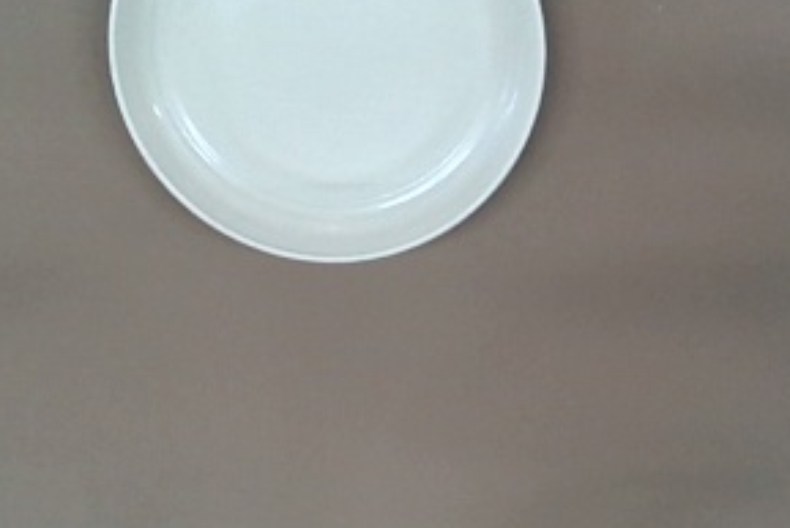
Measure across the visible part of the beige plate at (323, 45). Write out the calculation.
Physical size ≈ 20.1 cm
Opposite edges: (107, 45), (548, 45)
Apparent size = 548 - 107 = 441 px
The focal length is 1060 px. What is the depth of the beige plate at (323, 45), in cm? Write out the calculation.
Depth = focal length · physical size / apparent size = 1060 · 20.1 / 441 = 48.3 cm
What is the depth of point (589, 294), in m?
0.550
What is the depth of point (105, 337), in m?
0.560
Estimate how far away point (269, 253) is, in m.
0.521
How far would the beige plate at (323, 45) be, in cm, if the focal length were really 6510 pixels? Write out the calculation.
Depth = focal length · physical size / apparent size = 6510 · 20.1 / 441 = 296.7 cm
